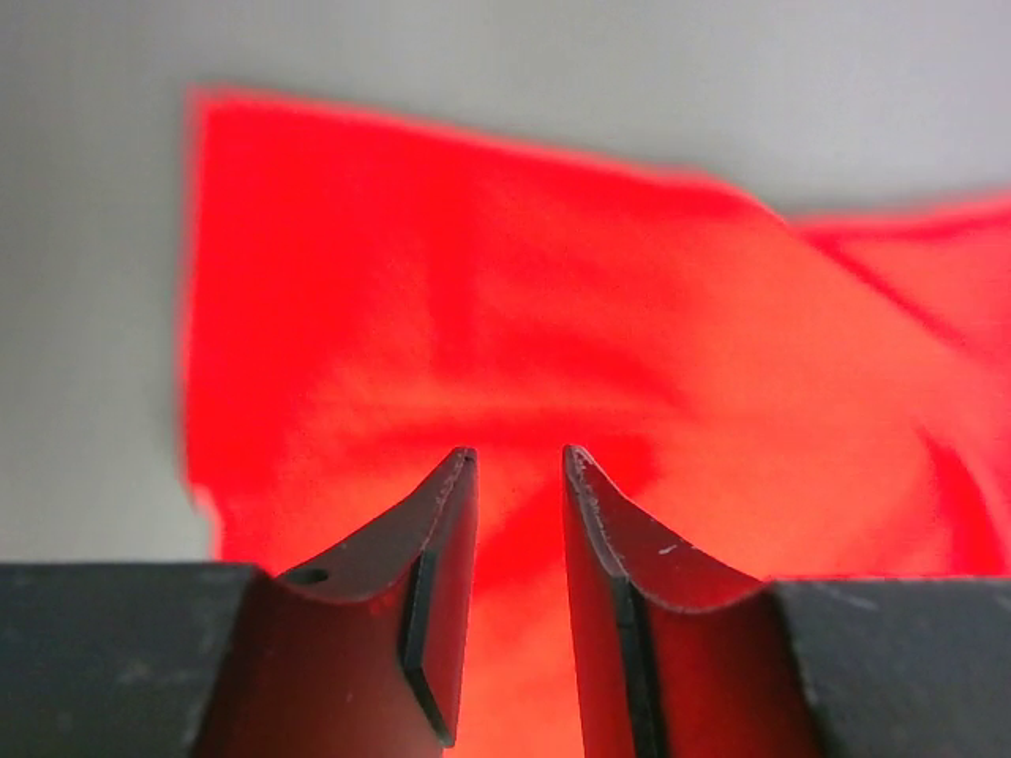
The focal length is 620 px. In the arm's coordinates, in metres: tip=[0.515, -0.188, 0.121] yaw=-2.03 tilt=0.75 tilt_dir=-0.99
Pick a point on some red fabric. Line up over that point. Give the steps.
Red fabric: pixel (413, 291)
Where the gripper would land: (418, 381)
Gap right in the image ≈ -0.001 m
Gap up in the image ≈ 0.033 m
Image right, in the arm's axes = (cos(yaw), sin(yaw)) = (cos(-2.03), sin(-2.03)) = (-0.443, -0.896)
Image up, in the arm's axes = (-sin(yaw), cos(yaw)) = (0.896, -0.443)
Move = gap right · image right + gap up · image up = -0.001 · (-0.443, -0.896) + 0.033 · (0.896, -0.443) = (0.030, -0.014) m
Goal = tip + move = (0.515, -0.188) + (0.030, -0.014) = (0.545, -0.202) m
Distance to move = √(0.030² + (-0.014)²) = 0.033 m
Lined up to begin with (within 0.02 m)? 0.033 ≥ 0.02, so no
